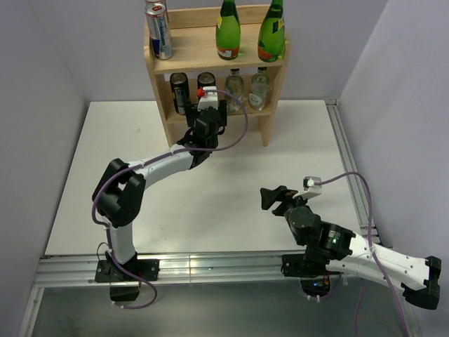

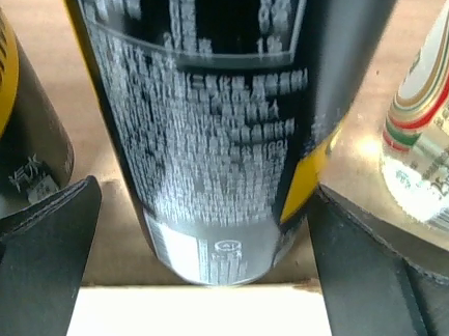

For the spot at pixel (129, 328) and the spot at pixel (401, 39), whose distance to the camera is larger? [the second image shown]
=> The spot at pixel (401, 39)
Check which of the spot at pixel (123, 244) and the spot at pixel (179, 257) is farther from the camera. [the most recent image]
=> The spot at pixel (123, 244)
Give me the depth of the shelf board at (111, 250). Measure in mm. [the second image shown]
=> 142 mm
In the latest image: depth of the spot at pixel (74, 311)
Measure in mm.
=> 132 mm
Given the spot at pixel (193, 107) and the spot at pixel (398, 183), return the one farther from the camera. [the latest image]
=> The spot at pixel (398, 183)
